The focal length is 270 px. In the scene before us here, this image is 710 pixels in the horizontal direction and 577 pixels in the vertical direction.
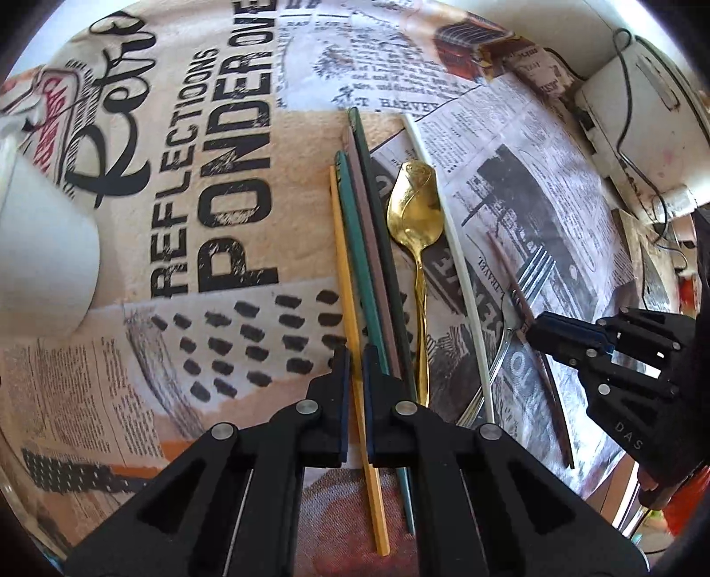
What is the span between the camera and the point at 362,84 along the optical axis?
0.158 metres

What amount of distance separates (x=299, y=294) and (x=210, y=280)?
0.045 metres

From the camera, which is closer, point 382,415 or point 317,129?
point 382,415

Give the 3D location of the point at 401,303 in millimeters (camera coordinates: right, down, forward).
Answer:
(23, 9, 133)

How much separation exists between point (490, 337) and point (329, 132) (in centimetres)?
15.4

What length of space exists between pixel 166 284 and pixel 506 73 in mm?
389

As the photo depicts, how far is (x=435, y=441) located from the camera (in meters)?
0.062

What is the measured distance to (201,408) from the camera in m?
0.107

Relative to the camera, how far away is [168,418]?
0.101 m

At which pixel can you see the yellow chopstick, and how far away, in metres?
(351, 320), 0.128 metres

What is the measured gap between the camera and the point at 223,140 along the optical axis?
0.130 m

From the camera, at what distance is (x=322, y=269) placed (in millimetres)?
131

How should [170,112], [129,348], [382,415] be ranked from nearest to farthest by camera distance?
1. [382,415]
2. [129,348]
3. [170,112]

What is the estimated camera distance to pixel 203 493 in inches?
1.61

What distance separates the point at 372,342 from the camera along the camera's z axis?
0.129 m

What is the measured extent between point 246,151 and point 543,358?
232 millimetres

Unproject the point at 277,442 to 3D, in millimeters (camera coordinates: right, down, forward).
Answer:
(-21, 42, 62)

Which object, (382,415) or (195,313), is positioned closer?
(382,415)

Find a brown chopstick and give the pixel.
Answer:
(550, 381)
